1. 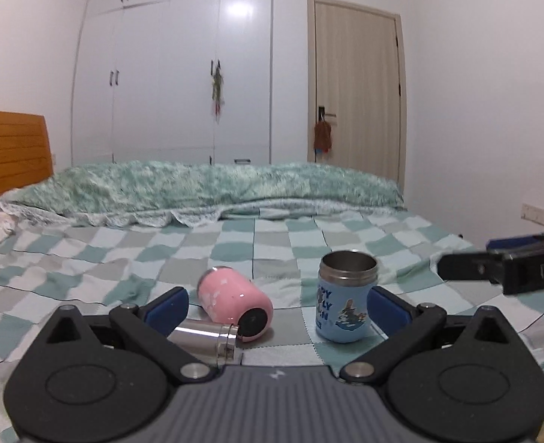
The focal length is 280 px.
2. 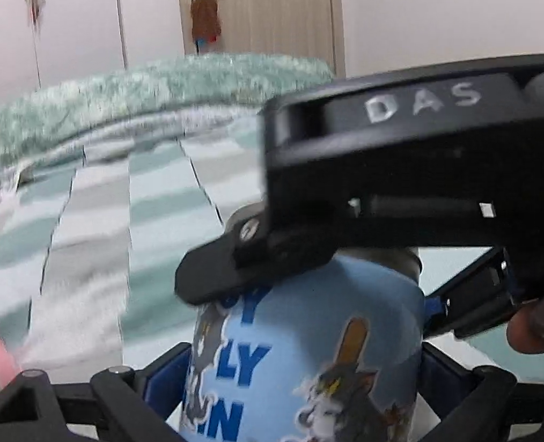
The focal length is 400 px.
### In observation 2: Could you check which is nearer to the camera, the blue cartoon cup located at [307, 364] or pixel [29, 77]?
Weighing the blue cartoon cup located at [307, 364] against pixel [29, 77] for camera distance, the nearer is the blue cartoon cup located at [307, 364].

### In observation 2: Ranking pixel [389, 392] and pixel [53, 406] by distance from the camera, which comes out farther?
From the camera's viewpoint, the farther of pixel [389, 392] and pixel [53, 406] is pixel [389, 392].

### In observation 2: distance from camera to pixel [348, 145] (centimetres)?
The depth of pixel [348, 145] is 7 cm.

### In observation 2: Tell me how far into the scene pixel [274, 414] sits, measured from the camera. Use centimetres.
The camera sees pixel [274, 414] at a depth of 9 cm.

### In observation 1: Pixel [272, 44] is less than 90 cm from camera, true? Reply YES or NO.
NO.

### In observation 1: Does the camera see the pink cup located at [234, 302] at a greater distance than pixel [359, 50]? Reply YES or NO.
NO.

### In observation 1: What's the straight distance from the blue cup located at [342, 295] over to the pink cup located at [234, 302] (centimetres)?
The real-world distance between the blue cup located at [342, 295] and the pink cup located at [234, 302] is approximately 14 cm.

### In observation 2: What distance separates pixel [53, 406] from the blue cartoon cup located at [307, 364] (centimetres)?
The direct distance between pixel [53, 406] and the blue cartoon cup located at [307, 364] works out to 6 cm.

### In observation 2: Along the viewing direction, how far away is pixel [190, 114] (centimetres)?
The distance from the camera to pixel [190, 114] comes out to 79 cm.

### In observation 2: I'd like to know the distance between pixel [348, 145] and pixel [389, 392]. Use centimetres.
Measured in 3D, the distance from pixel [348, 145] to pixel [389, 392] is 7 cm.

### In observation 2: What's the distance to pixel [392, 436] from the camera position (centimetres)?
From where the picture was taken, pixel [392, 436] is about 10 cm away.

